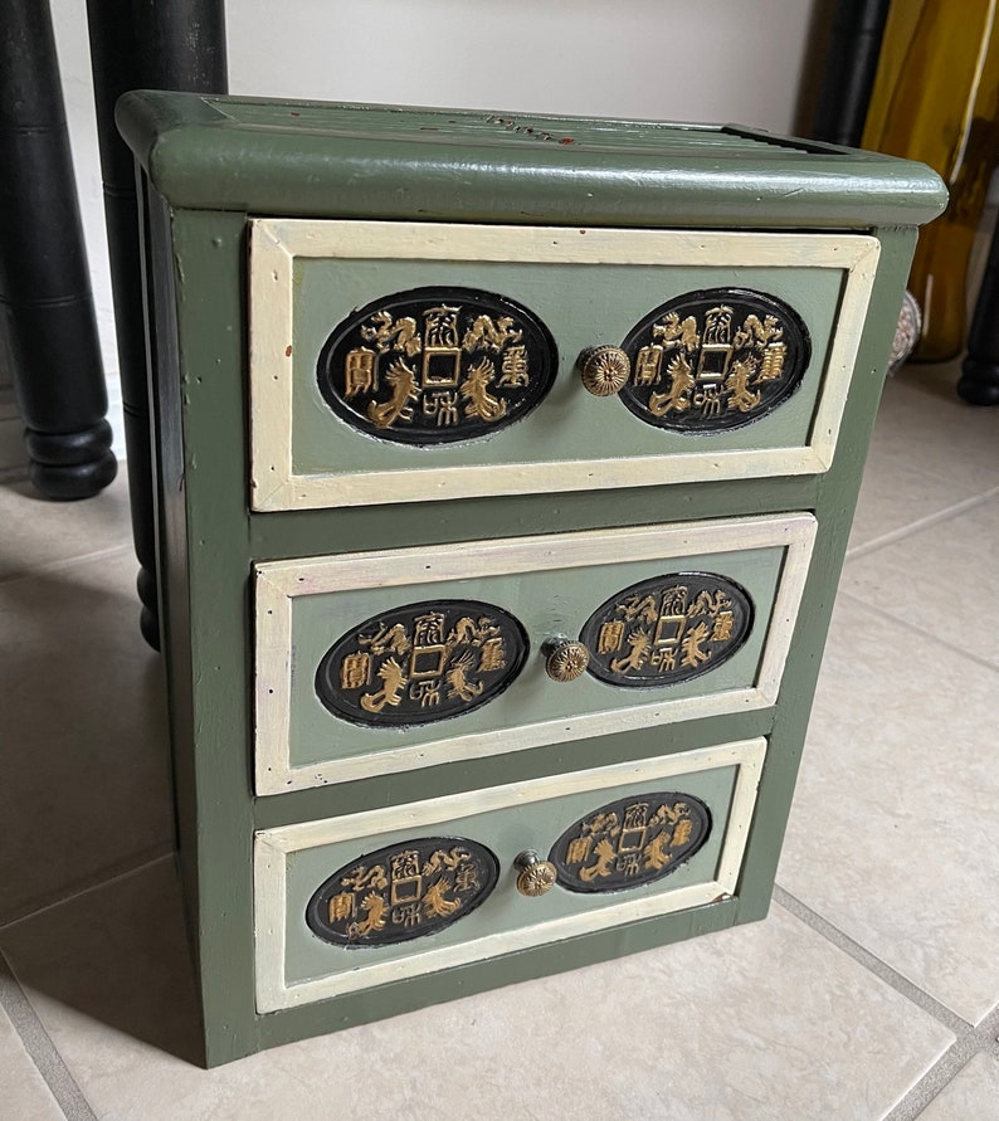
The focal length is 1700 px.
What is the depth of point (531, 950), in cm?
103.0
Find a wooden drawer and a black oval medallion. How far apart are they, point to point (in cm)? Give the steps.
Wooden drawer: at (516, 340), depth ≈ 81.7 cm
Black oval medallion: at (437, 366), depth ≈ 80.7 cm
Gap across the image ≈ 4.0 cm
Depth gap = 81.7 - 80.7 = 1.0 cm
Total distance = √(gap across the image² + depth gap²) = √(4.0² + 1.0²) = 4.1 cm
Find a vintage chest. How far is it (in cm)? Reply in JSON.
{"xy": [496, 531], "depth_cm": 87.1}
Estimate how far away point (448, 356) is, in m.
0.81
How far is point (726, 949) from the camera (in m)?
1.08
